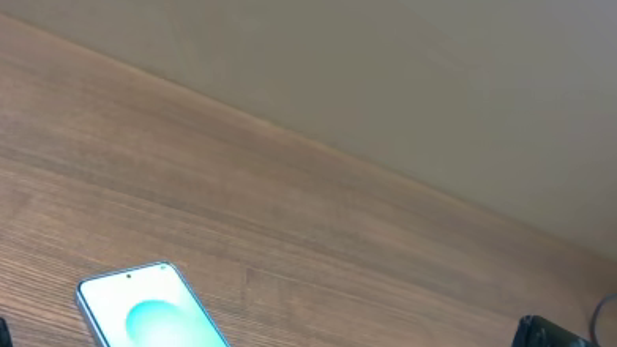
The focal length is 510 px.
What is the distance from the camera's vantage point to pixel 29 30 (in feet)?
1.730

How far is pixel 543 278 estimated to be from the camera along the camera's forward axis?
2.104 feet

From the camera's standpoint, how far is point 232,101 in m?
0.621

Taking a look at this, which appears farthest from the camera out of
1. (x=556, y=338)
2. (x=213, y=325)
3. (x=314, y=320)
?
(x=314, y=320)

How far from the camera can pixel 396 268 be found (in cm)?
49.5

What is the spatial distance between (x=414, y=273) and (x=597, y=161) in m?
0.382

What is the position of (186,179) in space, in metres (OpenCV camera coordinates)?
(-0.108, 0.005, 0.446)

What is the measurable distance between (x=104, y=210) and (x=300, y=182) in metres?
0.230

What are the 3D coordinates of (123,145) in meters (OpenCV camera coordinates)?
(-0.164, -0.024, 0.440)

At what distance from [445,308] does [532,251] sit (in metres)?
0.272

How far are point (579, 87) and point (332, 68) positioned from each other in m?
0.314

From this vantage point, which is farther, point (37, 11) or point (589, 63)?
point (589, 63)

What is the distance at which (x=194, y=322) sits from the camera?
31.1 centimetres

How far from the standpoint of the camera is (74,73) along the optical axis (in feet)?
1.643

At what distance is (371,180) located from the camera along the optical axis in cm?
63.3

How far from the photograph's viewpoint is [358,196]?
1.915 ft

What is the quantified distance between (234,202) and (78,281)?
0.172 meters

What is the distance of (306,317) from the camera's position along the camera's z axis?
0.378 meters

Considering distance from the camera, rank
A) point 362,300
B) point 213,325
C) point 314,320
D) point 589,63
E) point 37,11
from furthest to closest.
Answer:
point 589,63 → point 37,11 → point 362,300 → point 314,320 → point 213,325

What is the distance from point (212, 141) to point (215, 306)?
0.733 ft

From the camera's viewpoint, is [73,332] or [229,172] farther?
[229,172]

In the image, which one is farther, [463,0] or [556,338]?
[463,0]

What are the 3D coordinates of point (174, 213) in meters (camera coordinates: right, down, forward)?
(-0.107, 0.032, 0.399)
